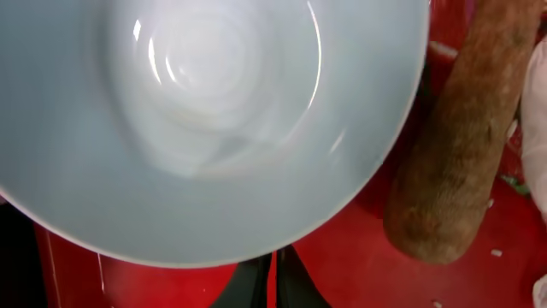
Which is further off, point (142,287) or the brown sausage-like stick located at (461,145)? point (142,287)
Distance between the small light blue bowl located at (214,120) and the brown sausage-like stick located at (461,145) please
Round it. 9 centimeters
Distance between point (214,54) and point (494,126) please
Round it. 10 centimeters
